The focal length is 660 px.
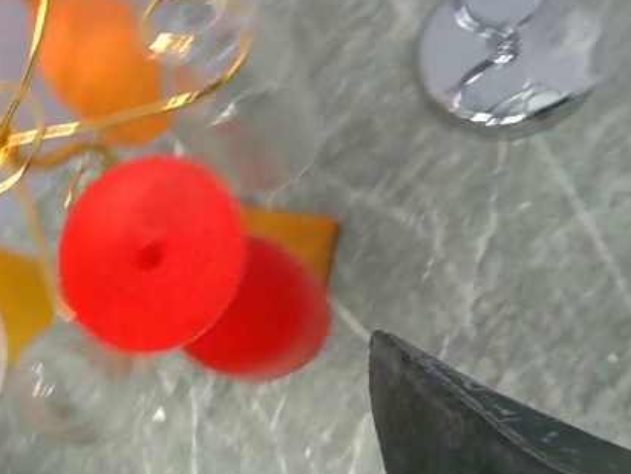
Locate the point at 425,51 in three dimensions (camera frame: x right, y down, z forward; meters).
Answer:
(0.090, -0.158, 0.595)

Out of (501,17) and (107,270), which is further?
(501,17)

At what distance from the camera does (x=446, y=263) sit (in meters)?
0.561

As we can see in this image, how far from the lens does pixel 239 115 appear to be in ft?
1.009

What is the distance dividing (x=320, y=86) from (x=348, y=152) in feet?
0.238

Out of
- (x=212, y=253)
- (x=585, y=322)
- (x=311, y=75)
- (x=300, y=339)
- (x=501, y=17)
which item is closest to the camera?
(x=212, y=253)

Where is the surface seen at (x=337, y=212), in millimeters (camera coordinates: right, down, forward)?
(17, -21, 591)

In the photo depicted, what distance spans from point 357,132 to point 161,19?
344 millimetres

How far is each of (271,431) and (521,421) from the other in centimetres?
47.6

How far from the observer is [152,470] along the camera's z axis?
0.558 m

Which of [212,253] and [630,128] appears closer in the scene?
[212,253]

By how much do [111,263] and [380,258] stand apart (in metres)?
0.355

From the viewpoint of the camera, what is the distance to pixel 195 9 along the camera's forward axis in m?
0.277

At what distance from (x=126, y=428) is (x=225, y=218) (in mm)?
405

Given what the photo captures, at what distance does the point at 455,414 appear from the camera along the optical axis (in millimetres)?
102

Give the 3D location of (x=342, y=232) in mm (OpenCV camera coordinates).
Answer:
(20, -4, 585)

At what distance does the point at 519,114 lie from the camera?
0.568 meters

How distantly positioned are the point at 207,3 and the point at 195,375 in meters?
0.374

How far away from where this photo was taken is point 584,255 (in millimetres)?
543

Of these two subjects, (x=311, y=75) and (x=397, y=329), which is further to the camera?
(x=311, y=75)

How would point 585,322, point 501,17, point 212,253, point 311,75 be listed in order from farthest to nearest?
point 311,75, point 501,17, point 585,322, point 212,253

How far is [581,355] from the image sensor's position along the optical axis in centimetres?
52.4

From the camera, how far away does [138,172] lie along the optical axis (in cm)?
24.5
